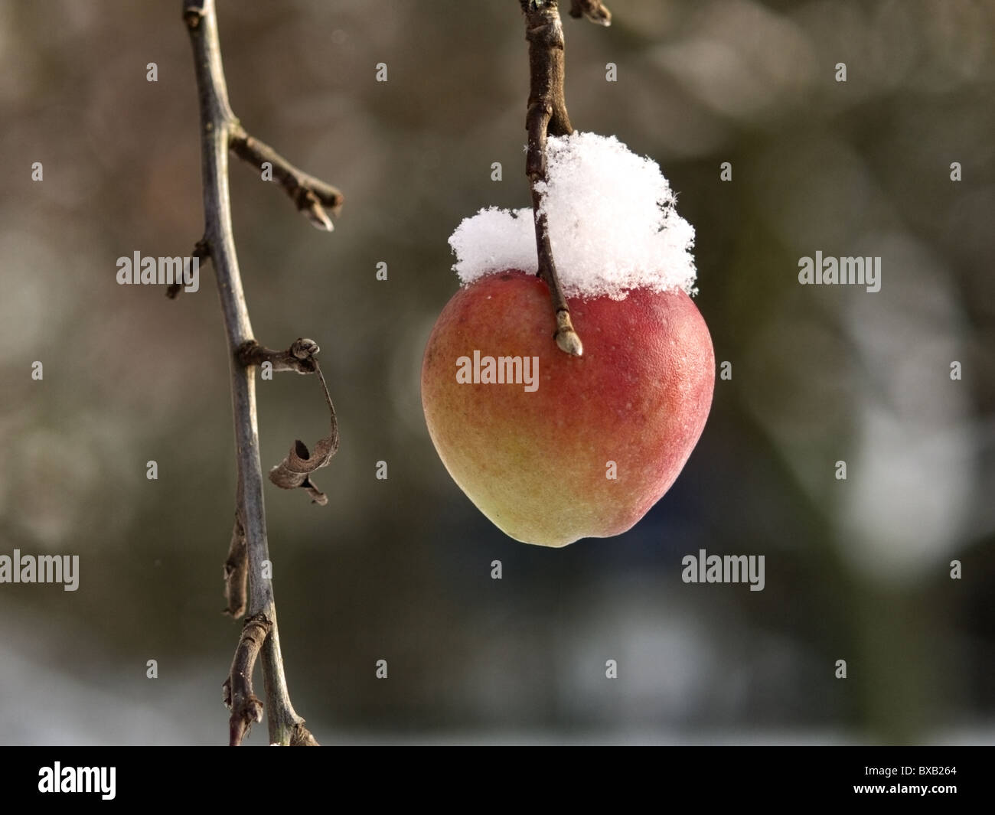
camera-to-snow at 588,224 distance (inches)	13.7
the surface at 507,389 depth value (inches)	13.4
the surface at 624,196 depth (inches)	14.0
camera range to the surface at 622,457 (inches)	13.6
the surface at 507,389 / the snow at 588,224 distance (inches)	1.7
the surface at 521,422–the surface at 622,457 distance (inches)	1.0
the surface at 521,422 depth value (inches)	13.4
